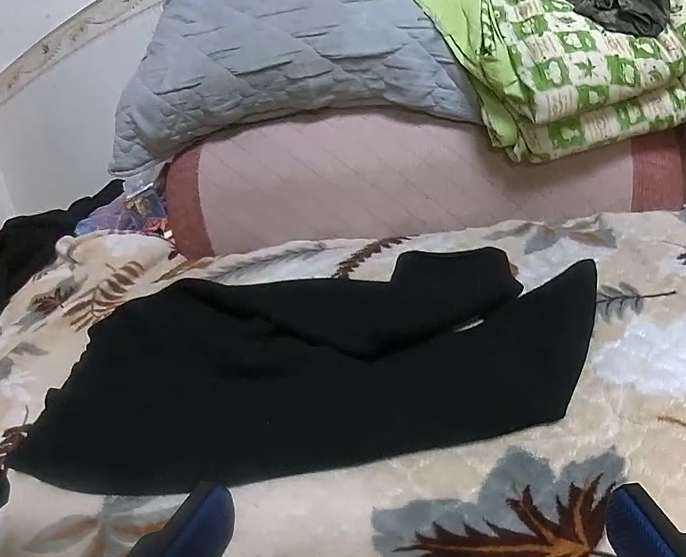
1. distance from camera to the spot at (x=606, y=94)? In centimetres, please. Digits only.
42.2
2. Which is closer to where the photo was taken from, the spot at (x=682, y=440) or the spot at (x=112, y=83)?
spot at (x=682, y=440)
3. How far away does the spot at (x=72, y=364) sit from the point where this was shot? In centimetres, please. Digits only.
44.8
